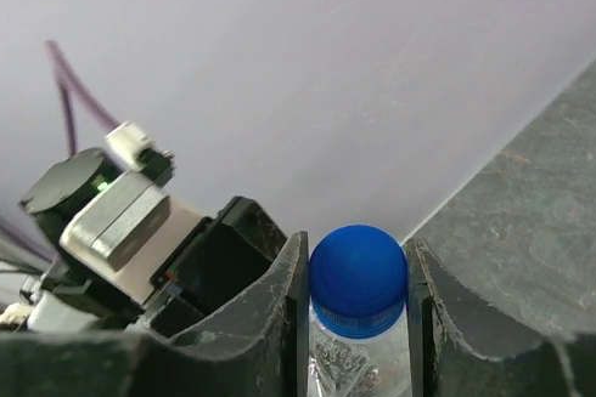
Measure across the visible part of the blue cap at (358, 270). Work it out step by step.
Actual size ~ 3.1 cm
Edges: (358, 225), (358, 338)
Size in pixels = 338 - 225 = 113 px
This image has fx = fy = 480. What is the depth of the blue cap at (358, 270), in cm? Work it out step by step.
Distance from the camera = focal length * actual size / size in pixels = 480 * 3.1 / 113 = 13.2 cm
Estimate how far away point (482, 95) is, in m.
0.765
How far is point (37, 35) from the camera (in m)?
0.605
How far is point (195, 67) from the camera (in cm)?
65.9
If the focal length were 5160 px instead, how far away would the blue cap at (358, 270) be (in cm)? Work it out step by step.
Distance from the camera = focal length * actual size / size in pixels = 5160 * 3.1 / 113 = 141.6 cm
